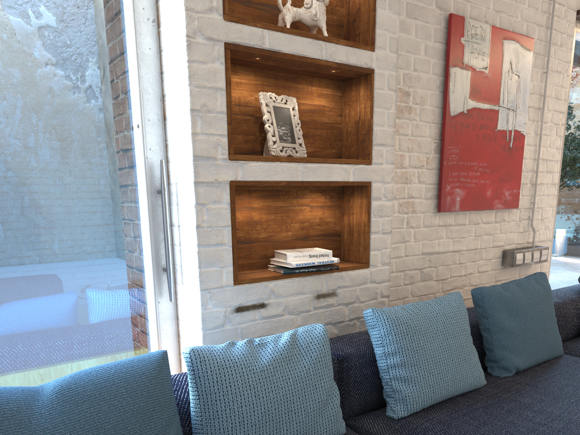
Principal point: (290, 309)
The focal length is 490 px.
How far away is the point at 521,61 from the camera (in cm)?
278

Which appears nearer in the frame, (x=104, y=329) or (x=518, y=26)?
(x=104, y=329)

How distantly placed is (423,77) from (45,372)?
2143mm

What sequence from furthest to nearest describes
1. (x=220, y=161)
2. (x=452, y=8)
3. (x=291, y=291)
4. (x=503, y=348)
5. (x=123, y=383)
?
(x=452, y=8) → (x=503, y=348) → (x=291, y=291) → (x=220, y=161) → (x=123, y=383)

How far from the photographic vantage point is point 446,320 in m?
1.93

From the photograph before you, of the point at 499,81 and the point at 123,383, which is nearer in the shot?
the point at 123,383

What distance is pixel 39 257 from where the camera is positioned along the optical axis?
1666 millimetres

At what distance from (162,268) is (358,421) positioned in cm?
93

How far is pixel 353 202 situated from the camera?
2.19m

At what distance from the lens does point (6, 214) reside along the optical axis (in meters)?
1.59

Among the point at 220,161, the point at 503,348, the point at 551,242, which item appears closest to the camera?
the point at 220,161

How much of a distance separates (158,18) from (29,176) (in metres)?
0.69

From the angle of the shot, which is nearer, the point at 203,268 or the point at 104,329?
the point at 203,268

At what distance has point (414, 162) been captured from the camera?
97.8 inches

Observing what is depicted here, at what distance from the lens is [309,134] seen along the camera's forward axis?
2.09 m

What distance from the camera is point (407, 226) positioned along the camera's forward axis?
2535 mm

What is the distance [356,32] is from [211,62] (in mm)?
757

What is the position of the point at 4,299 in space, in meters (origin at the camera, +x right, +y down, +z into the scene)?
(-0.94, -0.03, 1.63)

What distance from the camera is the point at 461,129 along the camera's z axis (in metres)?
2.59

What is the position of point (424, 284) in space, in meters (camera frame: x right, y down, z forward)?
(0.73, -0.14, 2.70)

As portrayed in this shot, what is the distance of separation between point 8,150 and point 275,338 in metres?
1.03

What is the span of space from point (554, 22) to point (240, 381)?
3002 millimetres

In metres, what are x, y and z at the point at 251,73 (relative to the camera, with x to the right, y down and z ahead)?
(-0.15, -0.90, 1.88)
